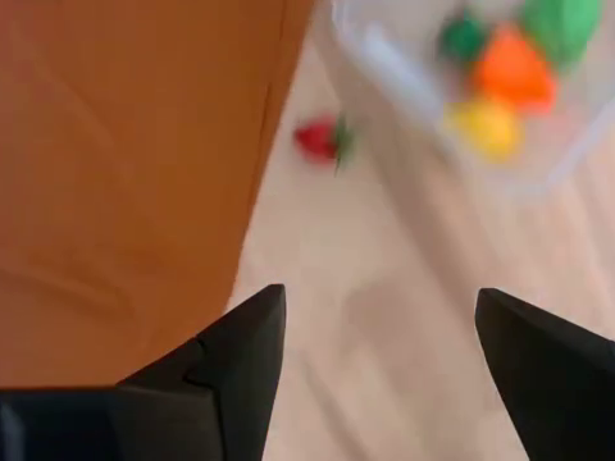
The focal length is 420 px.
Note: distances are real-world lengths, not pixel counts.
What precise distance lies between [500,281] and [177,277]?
0.804ft

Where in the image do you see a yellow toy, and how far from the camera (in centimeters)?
(487,126), 26.1 centimeters

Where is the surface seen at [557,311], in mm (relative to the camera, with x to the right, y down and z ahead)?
(209, 68, 329)

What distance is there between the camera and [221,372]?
63 mm

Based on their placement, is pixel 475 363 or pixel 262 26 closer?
pixel 262 26

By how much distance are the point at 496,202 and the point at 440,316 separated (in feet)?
0.325

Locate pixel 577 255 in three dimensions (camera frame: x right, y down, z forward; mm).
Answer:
(221, 20, 322)

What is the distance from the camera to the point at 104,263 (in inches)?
11.37

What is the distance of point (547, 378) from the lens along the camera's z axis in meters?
0.075

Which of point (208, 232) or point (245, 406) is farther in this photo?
point (208, 232)

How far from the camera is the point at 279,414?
32.7 centimetres

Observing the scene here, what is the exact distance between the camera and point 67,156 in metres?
0.284

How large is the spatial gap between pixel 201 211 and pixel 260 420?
8.99 inches

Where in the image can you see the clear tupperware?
(372, 58)

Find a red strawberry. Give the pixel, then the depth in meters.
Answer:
(319, 138), 0.279 meters

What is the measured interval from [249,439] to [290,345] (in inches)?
9.77

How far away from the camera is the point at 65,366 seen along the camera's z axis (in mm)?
311

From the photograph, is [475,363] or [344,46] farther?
[475,363]

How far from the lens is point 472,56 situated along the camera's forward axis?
0.259 m

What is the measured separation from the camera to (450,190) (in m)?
0.306
